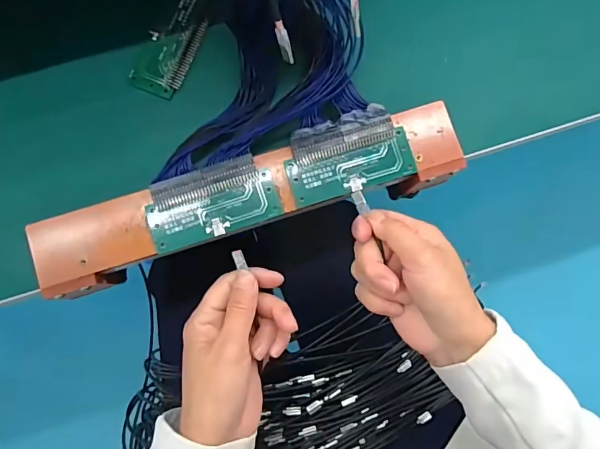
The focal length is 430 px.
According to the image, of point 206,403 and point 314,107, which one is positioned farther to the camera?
point 314,107

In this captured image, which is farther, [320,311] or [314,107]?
[320,311]

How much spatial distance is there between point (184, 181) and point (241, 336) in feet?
0.400

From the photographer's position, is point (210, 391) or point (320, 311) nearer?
point (210, 391)

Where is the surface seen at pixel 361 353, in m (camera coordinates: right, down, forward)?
(0.062, 0.130, 0.437)

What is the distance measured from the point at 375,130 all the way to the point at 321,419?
27.1 centimetres

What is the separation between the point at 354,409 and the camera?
0.414 metres

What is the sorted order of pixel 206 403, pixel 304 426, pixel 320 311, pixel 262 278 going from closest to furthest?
pixel 206 403
pixel 262 278
pixel 304 426
pixel 320 311

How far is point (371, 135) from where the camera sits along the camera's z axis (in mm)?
338

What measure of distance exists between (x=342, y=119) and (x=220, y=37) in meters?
0.118

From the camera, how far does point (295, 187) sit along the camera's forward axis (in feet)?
1.092

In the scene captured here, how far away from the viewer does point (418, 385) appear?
0.430 meters

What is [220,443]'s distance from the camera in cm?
27.9

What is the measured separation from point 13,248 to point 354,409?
33.3cm

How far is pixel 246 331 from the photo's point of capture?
0.302 metres

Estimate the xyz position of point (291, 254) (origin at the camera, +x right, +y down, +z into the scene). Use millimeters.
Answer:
(-10, 37, 519)

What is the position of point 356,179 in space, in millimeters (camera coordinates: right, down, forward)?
(44, -35, 337)

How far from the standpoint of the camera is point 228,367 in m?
0.287

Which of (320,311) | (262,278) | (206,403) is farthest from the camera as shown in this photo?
(320,311)

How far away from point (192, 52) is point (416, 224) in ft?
0.735

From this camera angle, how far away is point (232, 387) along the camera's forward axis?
0.936ft

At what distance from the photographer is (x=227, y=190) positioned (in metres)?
0.328

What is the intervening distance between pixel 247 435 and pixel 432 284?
16.5 centimetres
